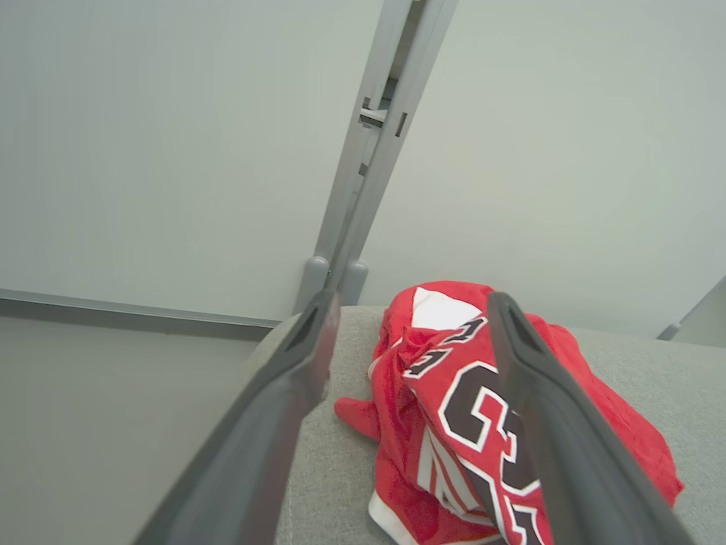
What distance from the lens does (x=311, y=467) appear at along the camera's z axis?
251 millimetres

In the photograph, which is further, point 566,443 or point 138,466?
point 138,466

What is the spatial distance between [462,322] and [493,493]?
0.129 meters

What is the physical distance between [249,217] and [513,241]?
1.540 feet

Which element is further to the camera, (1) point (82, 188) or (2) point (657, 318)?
(2) point (657, 318)

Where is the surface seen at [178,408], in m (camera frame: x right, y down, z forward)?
(-0.285, 0.212, 0.602)

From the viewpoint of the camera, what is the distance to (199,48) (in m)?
0.447

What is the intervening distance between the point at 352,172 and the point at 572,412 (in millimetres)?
533

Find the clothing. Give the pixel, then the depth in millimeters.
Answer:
(460,401), 178 millimeters

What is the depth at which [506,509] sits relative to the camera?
15.7 centimetres

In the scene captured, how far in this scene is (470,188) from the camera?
606 millimetres

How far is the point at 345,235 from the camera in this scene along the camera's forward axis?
0.634m

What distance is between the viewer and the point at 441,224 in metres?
0.640

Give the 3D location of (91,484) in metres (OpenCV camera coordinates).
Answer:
(-0.345, 0.269, 0.489)

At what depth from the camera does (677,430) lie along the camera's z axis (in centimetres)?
33.8

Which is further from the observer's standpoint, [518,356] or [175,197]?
[175,197]

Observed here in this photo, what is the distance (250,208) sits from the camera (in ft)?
1.879

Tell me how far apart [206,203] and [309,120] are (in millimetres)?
193
